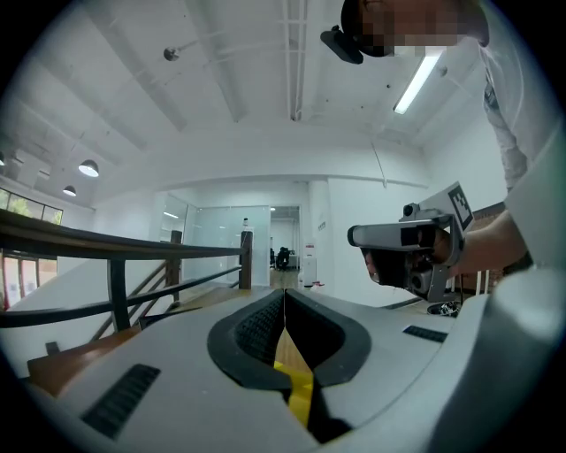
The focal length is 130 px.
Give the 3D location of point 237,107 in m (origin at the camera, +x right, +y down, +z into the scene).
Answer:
(-0.984, -2.513, 2.187)

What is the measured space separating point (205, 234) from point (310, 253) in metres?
3.279

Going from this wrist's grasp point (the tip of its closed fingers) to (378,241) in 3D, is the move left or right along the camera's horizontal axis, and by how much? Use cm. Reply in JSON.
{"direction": "right", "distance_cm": 8.6}

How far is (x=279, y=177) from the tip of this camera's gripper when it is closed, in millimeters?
2337

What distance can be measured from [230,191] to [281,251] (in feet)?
8.624

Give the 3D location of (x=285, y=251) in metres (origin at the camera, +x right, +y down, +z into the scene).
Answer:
(0.039, 0.870, 4.474)

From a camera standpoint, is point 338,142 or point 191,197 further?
point 191,197

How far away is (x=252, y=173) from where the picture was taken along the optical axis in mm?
2205

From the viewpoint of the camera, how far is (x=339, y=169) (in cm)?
220.5

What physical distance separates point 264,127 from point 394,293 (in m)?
4.071

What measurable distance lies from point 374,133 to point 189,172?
4.114 m

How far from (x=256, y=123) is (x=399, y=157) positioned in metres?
3.313

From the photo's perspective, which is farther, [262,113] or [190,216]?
[190,216]

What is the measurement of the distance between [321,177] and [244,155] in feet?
4.865

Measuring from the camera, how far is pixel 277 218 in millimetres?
4647

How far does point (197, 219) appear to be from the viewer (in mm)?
3996

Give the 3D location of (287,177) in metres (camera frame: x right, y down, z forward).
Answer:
(0.067, -0.857, 2.261)

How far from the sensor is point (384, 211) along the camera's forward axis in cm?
215.2

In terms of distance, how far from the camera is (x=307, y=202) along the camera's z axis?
13.493ft

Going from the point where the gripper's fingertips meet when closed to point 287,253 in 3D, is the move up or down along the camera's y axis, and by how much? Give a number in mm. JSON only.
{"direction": "down", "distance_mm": 878}

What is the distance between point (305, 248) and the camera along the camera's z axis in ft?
11.246

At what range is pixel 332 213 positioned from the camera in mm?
2167

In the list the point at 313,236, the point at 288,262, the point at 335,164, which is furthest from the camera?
the point at 288,262

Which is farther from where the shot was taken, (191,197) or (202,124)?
(191,197)

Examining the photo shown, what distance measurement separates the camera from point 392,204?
2174mm

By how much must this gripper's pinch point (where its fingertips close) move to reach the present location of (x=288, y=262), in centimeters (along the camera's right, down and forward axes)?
(15.3, 119.2, 437.7)

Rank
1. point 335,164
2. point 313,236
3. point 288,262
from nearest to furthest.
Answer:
point 335,164, point 313,236, point 288,262
